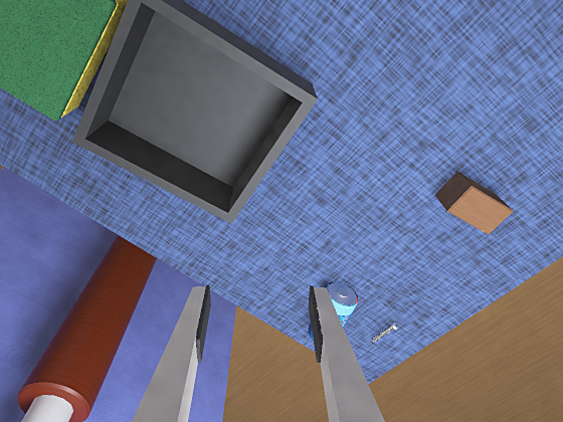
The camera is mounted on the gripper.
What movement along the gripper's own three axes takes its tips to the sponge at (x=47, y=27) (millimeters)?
Left: 141mm, up: 92mm and forward: 153mm
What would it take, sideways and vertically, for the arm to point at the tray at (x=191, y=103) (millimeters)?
Left: 56mm and up: 33mm
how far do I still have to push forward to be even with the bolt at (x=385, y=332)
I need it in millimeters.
186mm
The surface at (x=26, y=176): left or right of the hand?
Left
